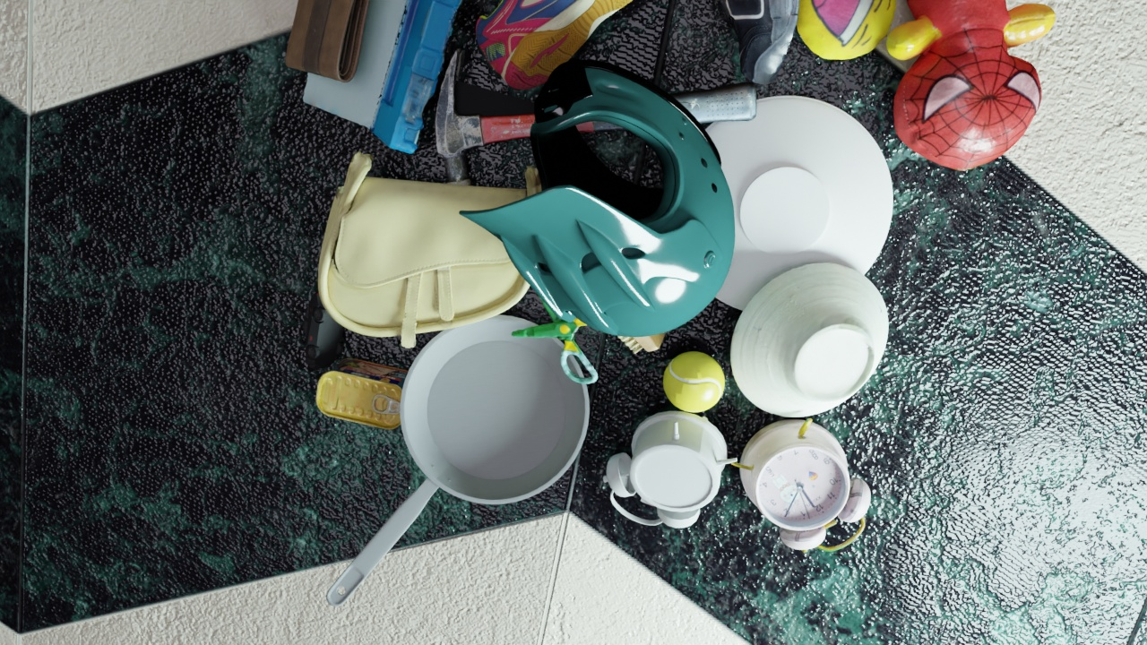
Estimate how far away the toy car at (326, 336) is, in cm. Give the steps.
Endpoints: (316, 292), (312, 370)
Actual size ≈ 8.8 cm
Apparent size = sqrt((316 - 312)^2 + (370 - 292)^2) = 78 px
Focal length ≈ 820 px
Distance = focal length * actual size / apparent size = 820 * 8.8 / 78 = 92.5 cm
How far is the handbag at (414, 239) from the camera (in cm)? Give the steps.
Endpoints: (318, 283), (528, 285)
Actual size ≈ 21.5 cm
Apparent size = sqrt((528 - 318)^2 + (285 - 283)^2) = 210 px
Distance = focal length * actual size / apparent size = 820 * 21.5 / 210 = 84.0 cm
